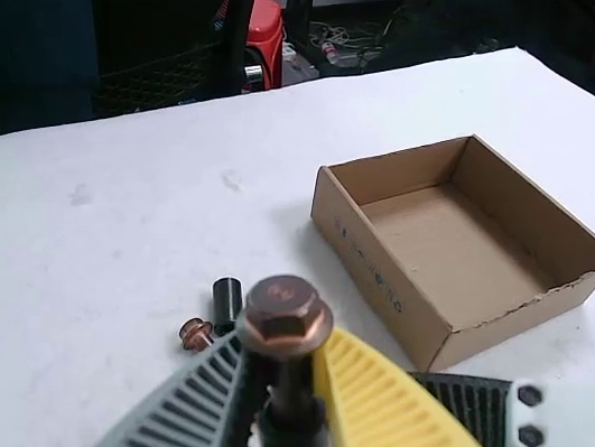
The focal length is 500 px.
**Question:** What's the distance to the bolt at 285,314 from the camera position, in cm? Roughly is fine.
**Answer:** approximately 11 centimetres

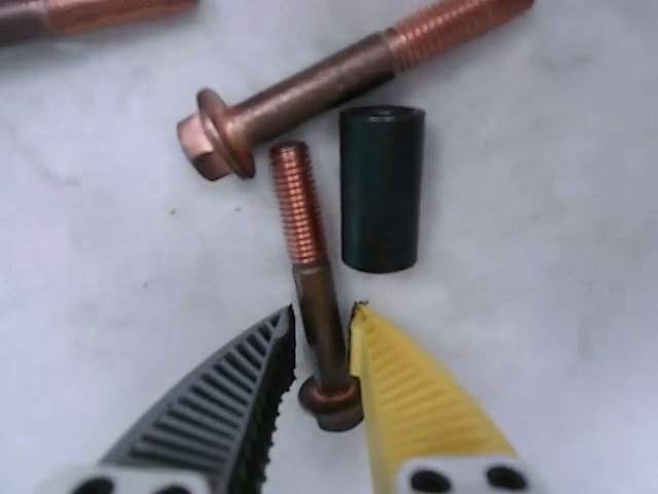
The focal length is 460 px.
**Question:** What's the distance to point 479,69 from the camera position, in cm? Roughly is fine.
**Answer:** approximately 11 centimetres

